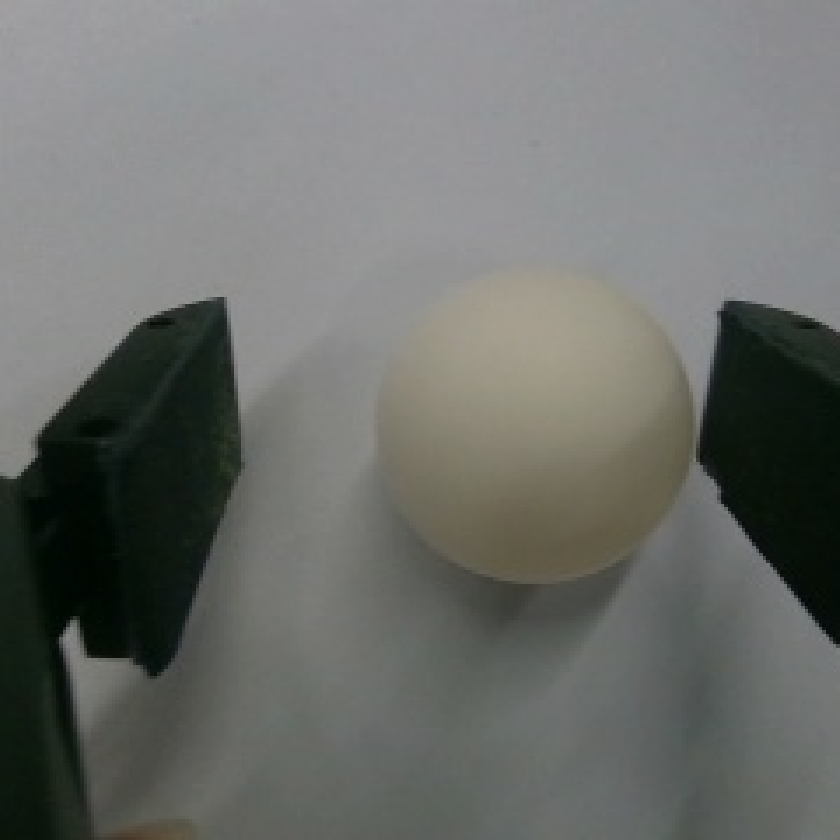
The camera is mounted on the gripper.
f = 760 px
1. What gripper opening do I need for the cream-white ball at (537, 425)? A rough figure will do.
4 cm
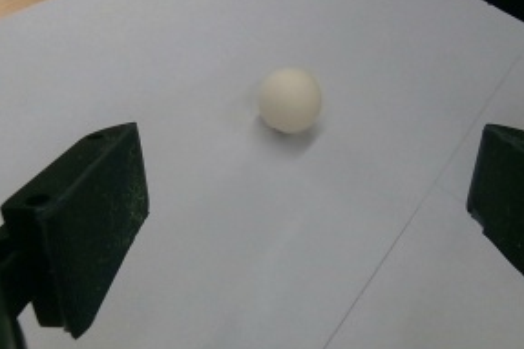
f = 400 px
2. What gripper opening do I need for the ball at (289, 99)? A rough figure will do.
4 cm
